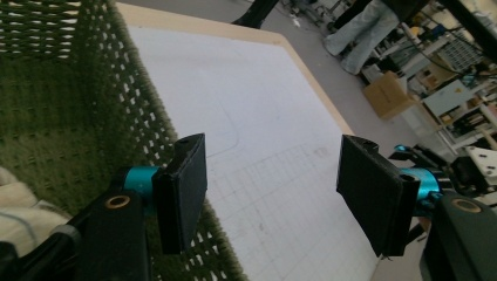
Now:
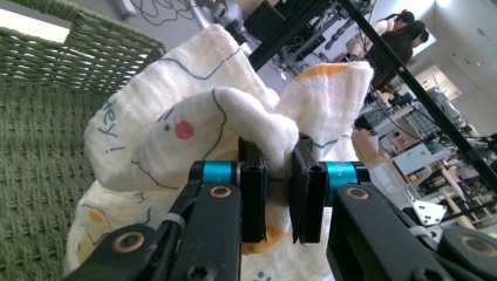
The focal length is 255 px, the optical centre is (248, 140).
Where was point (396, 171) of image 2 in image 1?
[427, 113]
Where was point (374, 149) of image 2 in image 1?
[402, 92]
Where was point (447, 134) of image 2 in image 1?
[495, 62]
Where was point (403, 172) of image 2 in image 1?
[435, 114]
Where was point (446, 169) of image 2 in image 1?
[485, 105]
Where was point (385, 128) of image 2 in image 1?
[414, 67]
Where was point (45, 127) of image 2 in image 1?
out of view
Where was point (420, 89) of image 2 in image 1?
[463, 10]
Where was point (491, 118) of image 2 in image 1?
out of view
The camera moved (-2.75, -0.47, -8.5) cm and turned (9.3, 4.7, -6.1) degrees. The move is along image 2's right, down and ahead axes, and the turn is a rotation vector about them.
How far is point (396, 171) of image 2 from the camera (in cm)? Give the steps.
Match in image 1: (427, 113)
Lens distortion: small
Without the rotation = (427, 113) rotated by (-9.3, -4.7, 6.1) degrees = (397, 172)
Parallax in x = 397 - 396 = 1 px, too small to triangulate
Depth: about 492.5 cm
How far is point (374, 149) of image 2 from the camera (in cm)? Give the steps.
Match in image 1: (402, 92)
Lens distortion: small
Without the rotation = (402, 92) rotated by (-9.3, -4.7, 6.1) degrees = (375, 150)
Parallax in x = 375 - 374 = 1 px, too small to triangulate
Depth: about 301.4 cm
